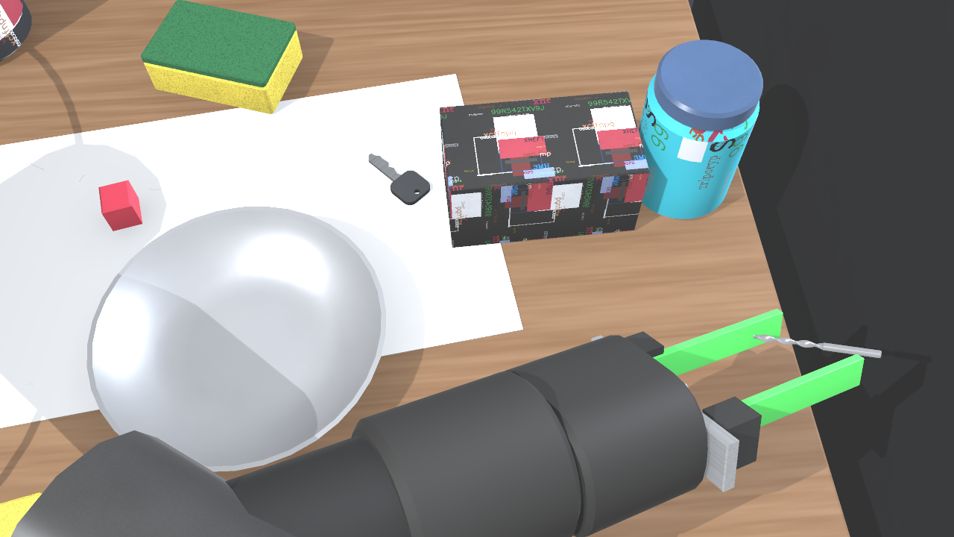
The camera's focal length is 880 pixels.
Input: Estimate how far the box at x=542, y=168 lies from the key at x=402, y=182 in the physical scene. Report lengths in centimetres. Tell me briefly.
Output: Estimated: 11.5 cm.
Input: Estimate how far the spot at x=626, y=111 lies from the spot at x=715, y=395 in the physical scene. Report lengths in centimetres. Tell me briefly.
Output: Estimated: 18.5 cm.
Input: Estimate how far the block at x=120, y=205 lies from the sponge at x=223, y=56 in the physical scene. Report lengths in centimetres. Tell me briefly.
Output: Estimated: 13.2 cm.
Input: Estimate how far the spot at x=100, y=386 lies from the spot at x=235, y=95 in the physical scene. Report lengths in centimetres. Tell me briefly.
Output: Estimated: 23.6 cm.
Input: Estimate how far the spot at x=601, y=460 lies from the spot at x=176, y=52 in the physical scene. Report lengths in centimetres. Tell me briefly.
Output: Estimated: 46.7 cm.
